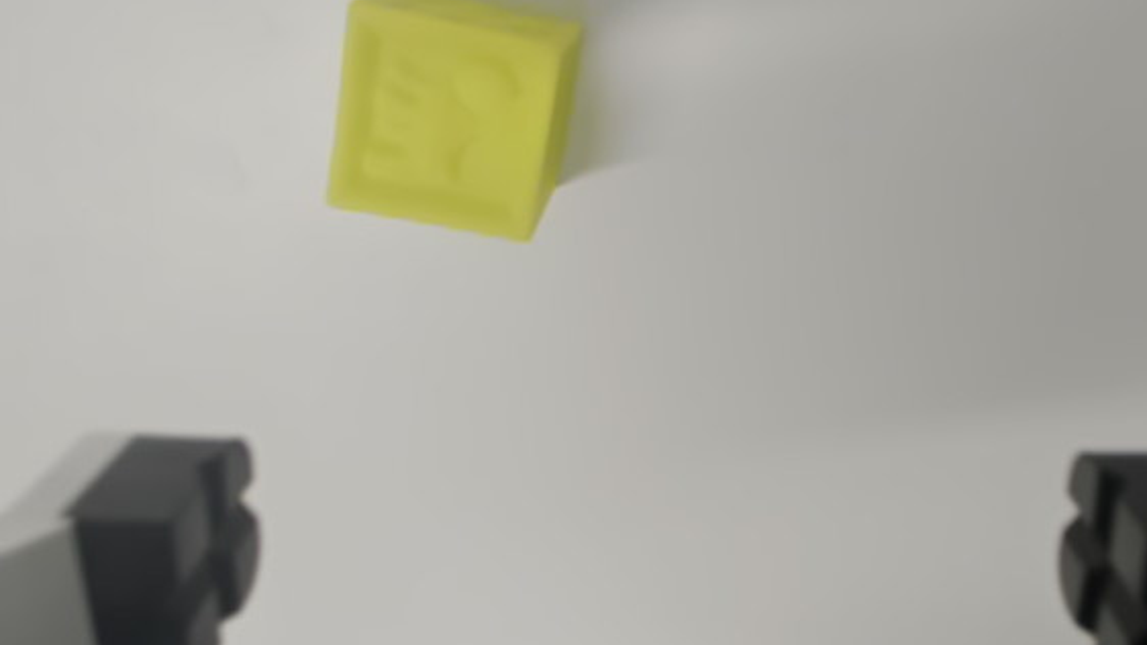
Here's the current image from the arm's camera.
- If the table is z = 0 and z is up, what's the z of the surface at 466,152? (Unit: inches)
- Its height is 1.9 inches.
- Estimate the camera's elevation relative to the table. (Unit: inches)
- It's 12.4 inches up.
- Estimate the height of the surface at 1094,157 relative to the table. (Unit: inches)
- Its height is 0.0 inches.
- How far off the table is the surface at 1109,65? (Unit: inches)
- Its height is 0.0 inches.
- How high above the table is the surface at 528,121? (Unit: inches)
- Its height is 2.0 inches.
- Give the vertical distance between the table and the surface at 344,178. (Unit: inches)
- It's 2.0 inches up.
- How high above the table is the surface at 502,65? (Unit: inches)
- Its height is 1.9 inches.
